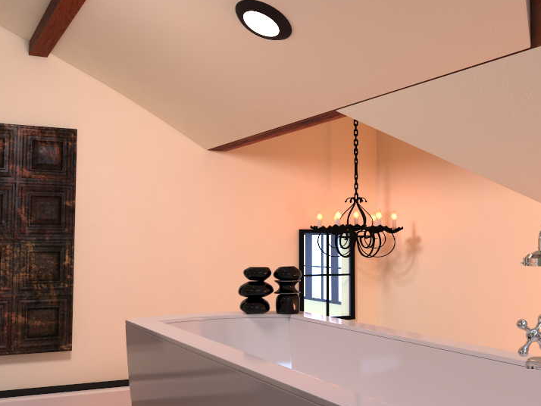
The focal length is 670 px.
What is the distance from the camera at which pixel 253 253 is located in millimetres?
4443

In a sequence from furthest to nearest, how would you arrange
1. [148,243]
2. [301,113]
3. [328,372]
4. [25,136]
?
1. [148,243]
2. [25,136]
3. [301,113]
4. [328,372]

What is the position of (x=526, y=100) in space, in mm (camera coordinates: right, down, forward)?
(824, -331, 2178)

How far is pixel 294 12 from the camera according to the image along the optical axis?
8.07 feet

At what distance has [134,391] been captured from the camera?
8.35ft

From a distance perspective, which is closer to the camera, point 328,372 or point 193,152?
point 328,372

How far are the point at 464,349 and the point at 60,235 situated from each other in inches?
101

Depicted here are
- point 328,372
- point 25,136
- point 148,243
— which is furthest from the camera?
point 148,243

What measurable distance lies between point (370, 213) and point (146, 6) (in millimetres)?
2543

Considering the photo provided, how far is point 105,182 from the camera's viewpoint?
13.2 ft

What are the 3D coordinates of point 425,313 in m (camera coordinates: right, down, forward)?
(1.02, 0.73, 4.43)

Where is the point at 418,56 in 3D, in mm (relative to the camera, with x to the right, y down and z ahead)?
(516, -511, 2349)

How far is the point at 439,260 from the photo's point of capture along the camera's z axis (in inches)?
170

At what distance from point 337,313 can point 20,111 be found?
2.48m

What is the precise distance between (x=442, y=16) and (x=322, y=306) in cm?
288

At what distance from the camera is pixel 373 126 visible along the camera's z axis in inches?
113

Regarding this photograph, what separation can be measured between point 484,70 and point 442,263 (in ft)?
7.43

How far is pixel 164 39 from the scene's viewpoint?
314 centimetres

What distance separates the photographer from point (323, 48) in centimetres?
260

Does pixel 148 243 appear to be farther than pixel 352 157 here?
No

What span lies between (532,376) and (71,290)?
2.75m

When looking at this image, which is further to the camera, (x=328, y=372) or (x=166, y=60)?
(x=166, y=60)

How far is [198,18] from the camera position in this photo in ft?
9.22
